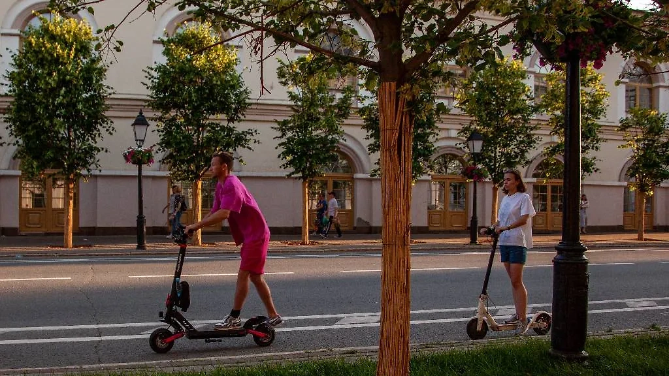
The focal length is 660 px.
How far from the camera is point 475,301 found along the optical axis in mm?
9711

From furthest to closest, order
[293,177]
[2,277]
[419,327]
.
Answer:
1. [293,177]
2. [2,277]
3. [419,327]

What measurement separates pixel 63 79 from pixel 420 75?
17.0m

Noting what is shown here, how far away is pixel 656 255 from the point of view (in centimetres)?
1870

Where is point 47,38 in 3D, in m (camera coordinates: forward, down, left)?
(18.47, -4.18, 8.01)

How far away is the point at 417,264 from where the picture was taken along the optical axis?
14.9 meters

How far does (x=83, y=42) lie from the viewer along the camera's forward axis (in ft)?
61.8

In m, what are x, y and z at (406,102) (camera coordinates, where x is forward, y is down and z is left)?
(3.82, -0.49, -0.41)

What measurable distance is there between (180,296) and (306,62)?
2918mm

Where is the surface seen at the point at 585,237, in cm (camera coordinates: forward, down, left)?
(2722, 206, -1030)

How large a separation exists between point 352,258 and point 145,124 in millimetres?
7405

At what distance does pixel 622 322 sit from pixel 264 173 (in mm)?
18648

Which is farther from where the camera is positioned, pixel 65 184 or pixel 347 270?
pixel 65 184

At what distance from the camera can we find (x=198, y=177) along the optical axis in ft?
66.5

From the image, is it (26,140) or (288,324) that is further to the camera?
(26,140)

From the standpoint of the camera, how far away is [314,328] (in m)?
7.67

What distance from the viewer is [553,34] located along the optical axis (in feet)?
11.9

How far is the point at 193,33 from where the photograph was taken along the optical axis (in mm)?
19672

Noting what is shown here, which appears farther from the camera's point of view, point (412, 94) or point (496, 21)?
point (496, 21)

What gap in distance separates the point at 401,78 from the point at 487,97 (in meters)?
20.3

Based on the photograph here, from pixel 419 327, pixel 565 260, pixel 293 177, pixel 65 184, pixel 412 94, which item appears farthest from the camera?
pixel 293 177

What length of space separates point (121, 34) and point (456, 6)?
73.6ft

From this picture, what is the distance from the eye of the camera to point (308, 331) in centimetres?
749
